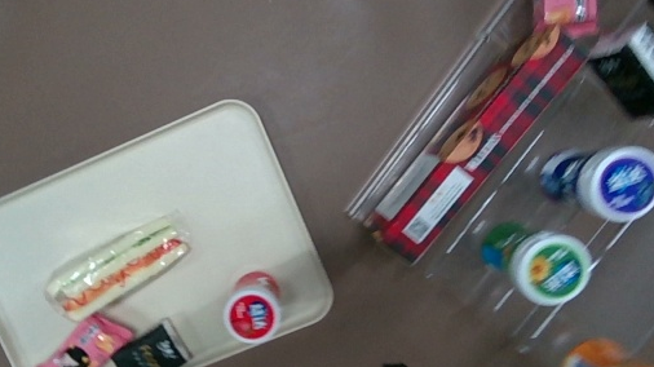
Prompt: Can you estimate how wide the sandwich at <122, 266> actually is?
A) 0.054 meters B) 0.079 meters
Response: A) 0.054 meters

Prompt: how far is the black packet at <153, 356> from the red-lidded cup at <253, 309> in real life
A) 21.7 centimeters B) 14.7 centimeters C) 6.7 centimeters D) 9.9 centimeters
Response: B) 14.7 centimeters

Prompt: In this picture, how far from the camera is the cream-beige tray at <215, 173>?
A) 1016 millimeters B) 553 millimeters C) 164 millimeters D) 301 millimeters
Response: B) 553 millimeters

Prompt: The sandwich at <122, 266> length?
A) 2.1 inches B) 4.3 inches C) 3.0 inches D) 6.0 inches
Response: D) 6.0 inches

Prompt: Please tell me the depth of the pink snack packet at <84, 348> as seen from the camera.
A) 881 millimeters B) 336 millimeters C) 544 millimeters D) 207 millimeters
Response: C) 544 millimeters

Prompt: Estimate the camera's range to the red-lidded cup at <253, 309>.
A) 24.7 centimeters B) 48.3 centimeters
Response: B) 48.3 centimeters

